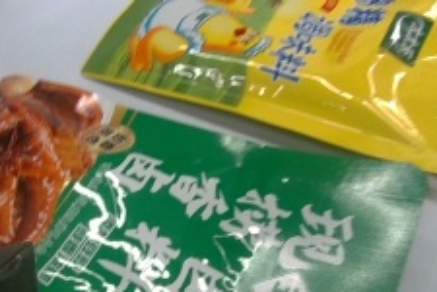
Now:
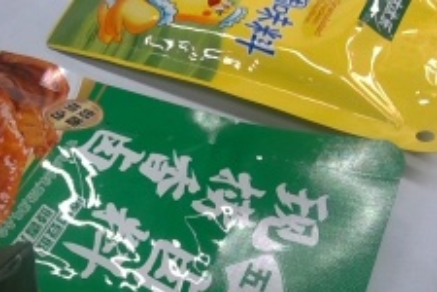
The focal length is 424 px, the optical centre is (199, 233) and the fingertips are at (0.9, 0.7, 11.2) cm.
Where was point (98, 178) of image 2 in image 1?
[130, 199]
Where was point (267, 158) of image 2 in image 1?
[292, 180]
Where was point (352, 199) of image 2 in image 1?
[376, 220]
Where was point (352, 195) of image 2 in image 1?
[376, 216]
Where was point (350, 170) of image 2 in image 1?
[374, 191]
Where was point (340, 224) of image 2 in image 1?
[365, 244]
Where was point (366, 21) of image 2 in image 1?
[388, 48]
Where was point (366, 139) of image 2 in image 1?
[389, 161]
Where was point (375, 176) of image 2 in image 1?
[399, 197]
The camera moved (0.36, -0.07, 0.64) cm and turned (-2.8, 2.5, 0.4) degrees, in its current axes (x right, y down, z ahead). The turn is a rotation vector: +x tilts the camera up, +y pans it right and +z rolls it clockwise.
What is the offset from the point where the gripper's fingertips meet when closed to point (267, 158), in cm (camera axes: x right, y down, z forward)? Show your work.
Same point in image 1: (292, 180)
Lens distortion: small
Corrected for the turn = (292, 180) rotated by (2.8, -2.5, -0.4) degrees = (273, 159)
Parallax in x = 273 - 267 = 6 px, too small to triangulate
Depth by eye ~ 16.6 cm
Right of the camera = (x - centre x) * depth / focal length = (267 - 199) * 16.6 / 424 = 2.7 cm
Down from the camera = (y - centre y) * depth / focal length = (158 - 233) * 16.6 / 424 = -2.9 cm
Offset = (right, down, depth) - fingertips = (2.7, -2.9, 16.6) - (0.9, 0.7, 11.2) = (1.8, -3.6, 5.4) cm
Between the fingers? no
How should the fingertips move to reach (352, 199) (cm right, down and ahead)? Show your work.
Same point in image 1: (376, 220)
Lens distortion: small
Corrected for the turn = (376, 220) rotated by (2.8, -2.5, -0.4) degrees = (355, 198)
Parallax in x = 355 - 352 = 3 px, too small to triangulate
Depth by eye ~ 14.7 cm
Right of the camera = (x - centre x) * depth / focal length = (352 - 199) * 14.7 / 424 = 5.3 cm
Down from the camera = (y - centre y) * depth / focal length = (199 - 233) * 14.7 / 424 = -1.2 cm
Offset = (right, down, depth) - fingertips = (5.3, -1.2, 14.7) - (0.9, 0.7, 11.2) = (4.4, -1.9, 3.5) cm
Between the fingers? no
